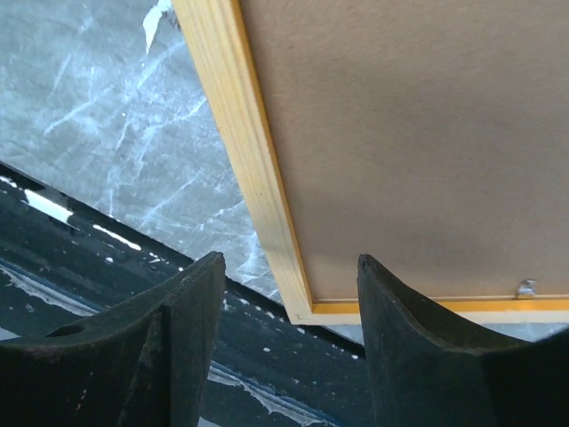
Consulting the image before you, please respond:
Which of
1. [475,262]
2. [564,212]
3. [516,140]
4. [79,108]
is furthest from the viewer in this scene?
[79,108]

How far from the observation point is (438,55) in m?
0.129

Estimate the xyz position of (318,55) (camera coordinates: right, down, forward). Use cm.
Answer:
(1.2, -5.5, 13.4)

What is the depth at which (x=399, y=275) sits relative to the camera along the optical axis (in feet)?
0.666

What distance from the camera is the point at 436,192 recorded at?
0.549ft

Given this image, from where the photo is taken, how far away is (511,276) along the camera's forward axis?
0.194m

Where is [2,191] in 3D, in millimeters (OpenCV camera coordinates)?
(-173, -13, 244)

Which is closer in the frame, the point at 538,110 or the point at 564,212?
the point at 538,110

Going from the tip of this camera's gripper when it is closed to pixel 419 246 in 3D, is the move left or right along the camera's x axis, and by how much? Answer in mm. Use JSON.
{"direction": "right", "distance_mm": 65}

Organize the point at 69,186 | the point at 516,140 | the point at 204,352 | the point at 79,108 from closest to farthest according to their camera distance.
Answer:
1. the point at 204,352
2. the point at 516,140
3. the point at 79,108
4. the point at 69,186

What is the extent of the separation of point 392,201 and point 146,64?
141 millimetres

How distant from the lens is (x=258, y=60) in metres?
0.138

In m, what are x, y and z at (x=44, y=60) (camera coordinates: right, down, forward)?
(-0.125, -0.080, 0.206)

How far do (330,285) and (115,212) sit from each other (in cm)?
13.6

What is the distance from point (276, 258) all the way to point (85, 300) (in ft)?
0.515

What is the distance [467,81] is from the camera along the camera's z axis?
13.3 centimetres

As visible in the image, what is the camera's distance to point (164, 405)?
8.5 cm

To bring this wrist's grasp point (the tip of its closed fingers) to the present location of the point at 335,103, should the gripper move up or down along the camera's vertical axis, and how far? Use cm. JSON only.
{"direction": "up", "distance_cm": 6.0}

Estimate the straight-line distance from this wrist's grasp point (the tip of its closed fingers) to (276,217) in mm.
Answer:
35

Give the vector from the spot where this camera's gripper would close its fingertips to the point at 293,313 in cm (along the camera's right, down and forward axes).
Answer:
(0.3, 3.9, 7.1)

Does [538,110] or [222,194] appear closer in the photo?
[538,110]

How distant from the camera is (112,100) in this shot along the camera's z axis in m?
0.209

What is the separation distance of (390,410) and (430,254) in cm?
12.0

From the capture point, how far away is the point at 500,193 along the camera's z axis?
164 mm

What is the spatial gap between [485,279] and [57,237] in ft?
0.843

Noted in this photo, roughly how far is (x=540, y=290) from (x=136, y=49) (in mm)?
243

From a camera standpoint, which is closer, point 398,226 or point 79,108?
point 398,226
